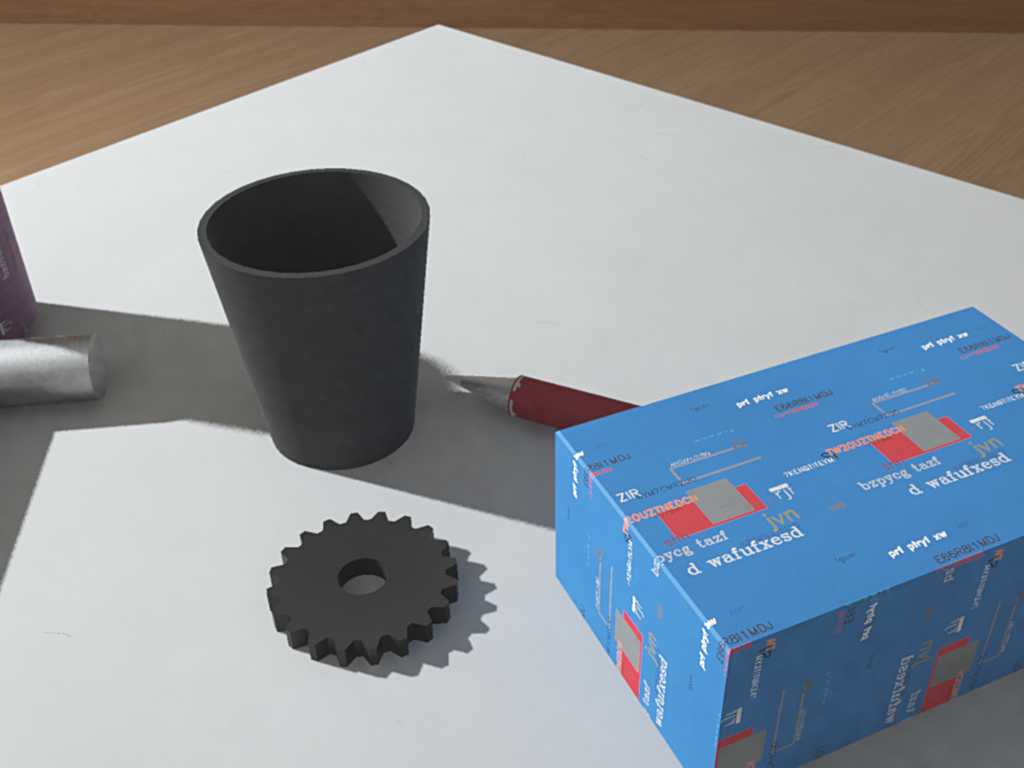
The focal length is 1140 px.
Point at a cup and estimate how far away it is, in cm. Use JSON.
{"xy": [325, 324], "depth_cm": 37.3}
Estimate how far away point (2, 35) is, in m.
3.228
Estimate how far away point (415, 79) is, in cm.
73.3
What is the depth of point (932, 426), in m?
0.335
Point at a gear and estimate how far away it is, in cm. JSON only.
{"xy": [371, 616], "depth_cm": 35.2}
